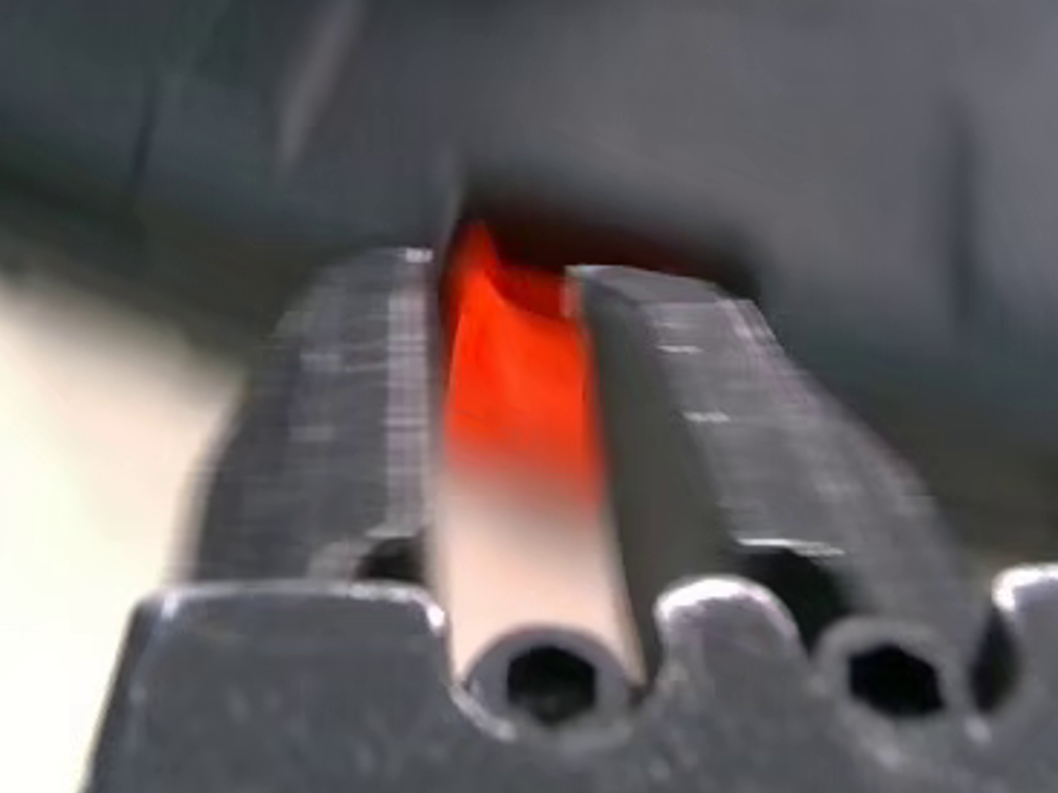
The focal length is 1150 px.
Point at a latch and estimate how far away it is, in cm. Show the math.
Position in the image: (511, 367)
Edges: (523, 263), (523, 485)
Size in pixels = 485 - 263 = 222 px
Real size ≈ 2.7 cm
Distance = focal length * real size / size in pixels = 1150 * 2.7 / 222 = 14.0 cm
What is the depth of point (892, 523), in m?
0.068
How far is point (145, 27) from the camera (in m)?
0.148
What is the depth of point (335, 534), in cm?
6.7
